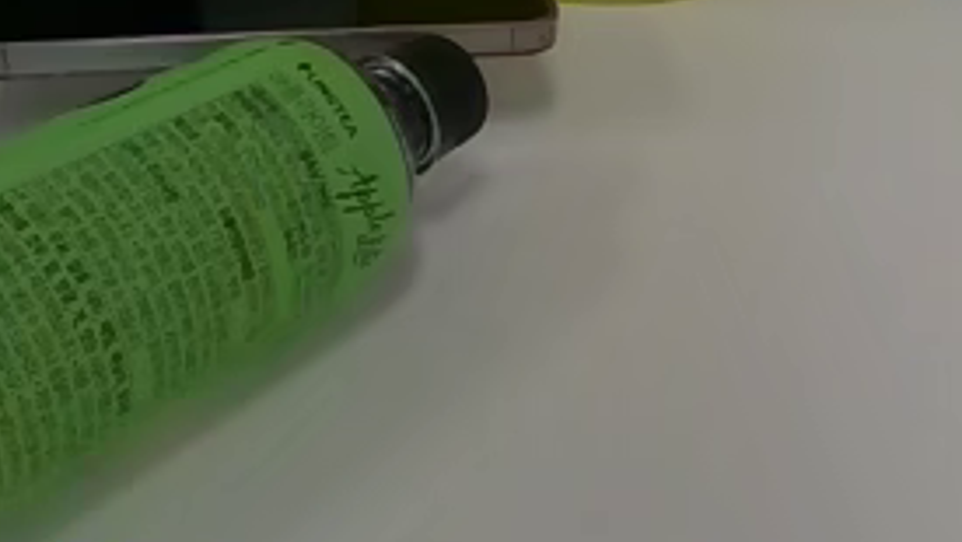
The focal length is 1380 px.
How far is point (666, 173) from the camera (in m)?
0.394
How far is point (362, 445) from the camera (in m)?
0.290
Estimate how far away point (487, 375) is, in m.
0.313
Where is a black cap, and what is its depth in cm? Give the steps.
Location: (453, 85)
Opposite edges: (423, 35), (468, 137)
Size in pixels = √((468 - 423)² + (137 - 35)²) = 111 px
Physical size ≈ 2.8 cm
Distance from the camera = focal length · physical size / size in pixels = 1380 · 2.8 / 111 = 34.8 cm
